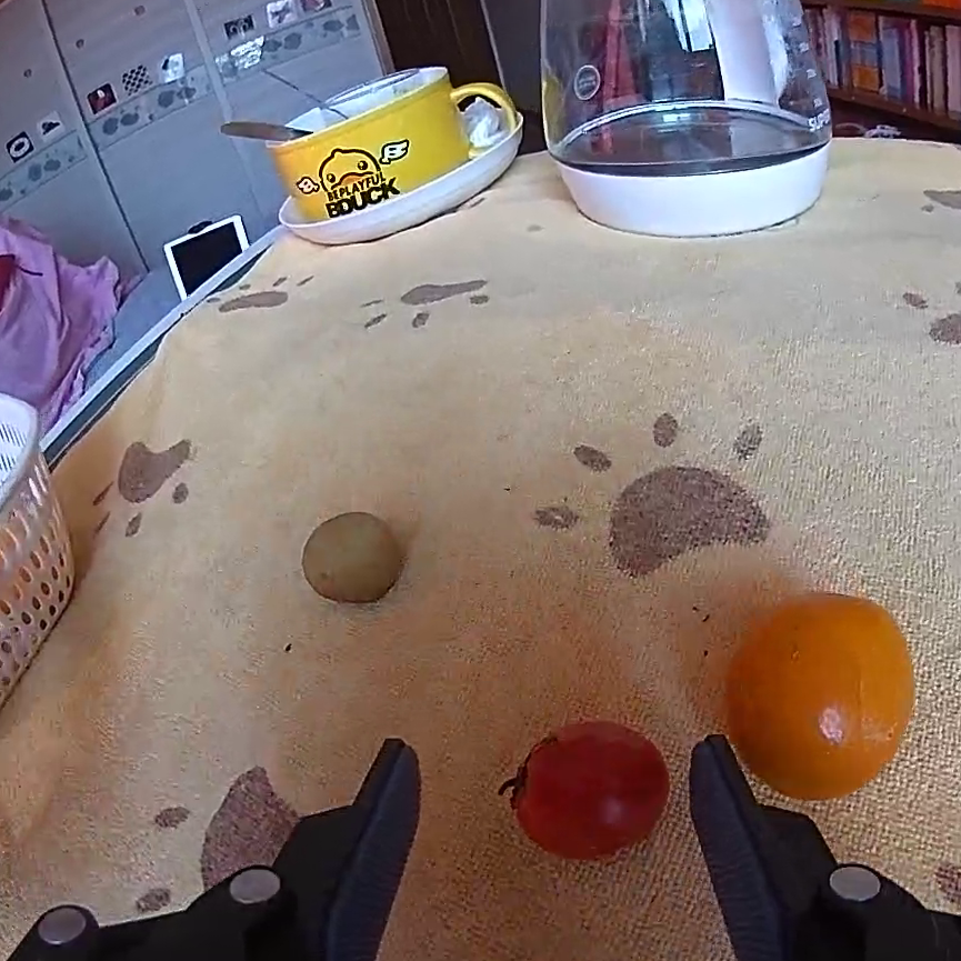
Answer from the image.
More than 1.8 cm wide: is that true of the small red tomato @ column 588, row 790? Yep.
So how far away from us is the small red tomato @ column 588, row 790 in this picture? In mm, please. Approx. 122 mm.
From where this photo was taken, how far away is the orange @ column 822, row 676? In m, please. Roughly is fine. Approx. 0.12 m.
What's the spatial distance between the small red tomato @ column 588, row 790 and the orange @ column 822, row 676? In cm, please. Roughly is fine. Approx. 5 cm.
